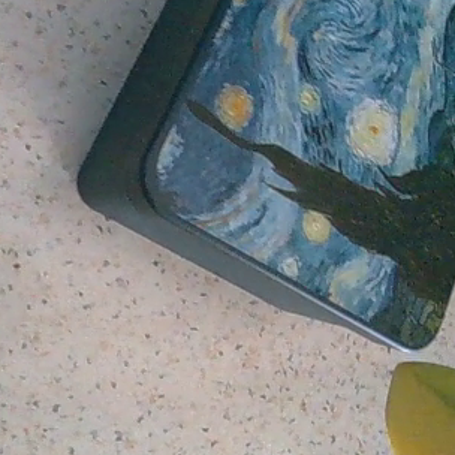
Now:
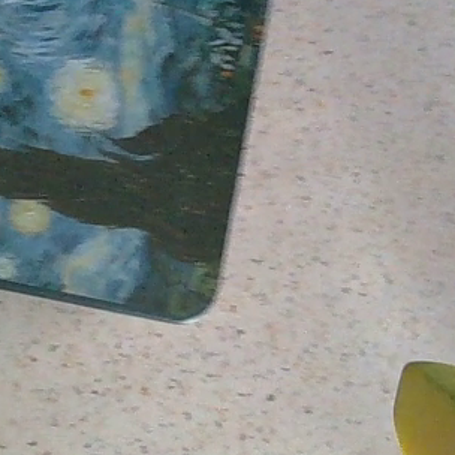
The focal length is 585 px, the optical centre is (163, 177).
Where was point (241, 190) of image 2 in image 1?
hidden
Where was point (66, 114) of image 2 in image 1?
[357, 145]
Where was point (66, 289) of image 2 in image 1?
[331, 298]
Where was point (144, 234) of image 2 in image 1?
[394, 264]
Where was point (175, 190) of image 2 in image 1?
[424, 231]
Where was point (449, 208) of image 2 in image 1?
out of view
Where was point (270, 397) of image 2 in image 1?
hidden
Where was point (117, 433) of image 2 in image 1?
[274, 439]
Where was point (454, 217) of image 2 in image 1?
out of view
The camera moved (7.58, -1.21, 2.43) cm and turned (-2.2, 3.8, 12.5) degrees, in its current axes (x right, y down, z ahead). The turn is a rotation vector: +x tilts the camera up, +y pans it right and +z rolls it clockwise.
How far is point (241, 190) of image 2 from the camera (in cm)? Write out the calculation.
Same point in image 1: hidden, so can't triangulate
Depth ≈ 28.8 cm
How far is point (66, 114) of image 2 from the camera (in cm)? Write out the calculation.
Same point in image 1: (357, 145)
Lens distortion: small
With the camera's turn undone = (357, 145) rotated by (2.2, -3.8, -12.5) degrees = (302, 87)
Parallax in x = 302 - 66 = 236 px
Pixels from centre = 302 - 163 = 139 px
Depth = (focal length × move right - pixels from centre × move ahead) / parallax = (585 × 7.58 - 139 × 2.43) / 236 = (4434.3 - 337.77) / 236 = 4096.53 / 236 = 17.4 cm
